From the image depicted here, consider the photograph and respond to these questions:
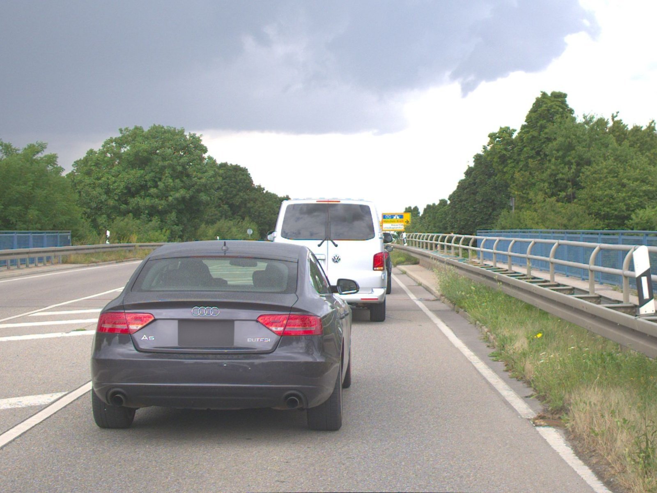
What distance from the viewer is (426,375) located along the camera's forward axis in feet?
47.4

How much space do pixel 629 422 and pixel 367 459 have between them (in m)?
1.89

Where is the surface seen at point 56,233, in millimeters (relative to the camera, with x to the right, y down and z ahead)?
(-10270, -479, 53306)

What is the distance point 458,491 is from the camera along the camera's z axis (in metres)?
8.24

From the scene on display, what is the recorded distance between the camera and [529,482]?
848 cm

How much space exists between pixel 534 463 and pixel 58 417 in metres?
4.01

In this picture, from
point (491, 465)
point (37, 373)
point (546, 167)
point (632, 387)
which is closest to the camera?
point (491, 465)

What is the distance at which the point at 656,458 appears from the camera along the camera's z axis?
8054mm

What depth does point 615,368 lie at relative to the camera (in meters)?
11.9

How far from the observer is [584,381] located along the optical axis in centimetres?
1173

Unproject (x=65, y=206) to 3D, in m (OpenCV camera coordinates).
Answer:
(-10.37, -1.55, 55.71)

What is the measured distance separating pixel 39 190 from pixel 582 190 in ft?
74.2

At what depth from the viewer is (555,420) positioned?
11046mm

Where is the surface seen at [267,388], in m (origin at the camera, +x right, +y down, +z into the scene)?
(-0.41, 0.94, 9.39)

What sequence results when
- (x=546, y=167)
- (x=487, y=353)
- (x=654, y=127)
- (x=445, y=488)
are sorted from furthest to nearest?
(x=654, y=127) → (x=546, y=167) → (x=487, y=353) → (x=445, y=488)

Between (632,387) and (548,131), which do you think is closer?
(632,387)

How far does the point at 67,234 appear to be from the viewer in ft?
181

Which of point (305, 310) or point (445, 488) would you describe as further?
point (305, 310)

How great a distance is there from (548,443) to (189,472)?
2.68 metres

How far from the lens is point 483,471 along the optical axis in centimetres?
887

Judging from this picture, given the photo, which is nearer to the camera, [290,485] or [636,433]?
[290,485]

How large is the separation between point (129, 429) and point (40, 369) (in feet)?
16.6

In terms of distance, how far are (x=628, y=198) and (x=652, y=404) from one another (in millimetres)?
47211
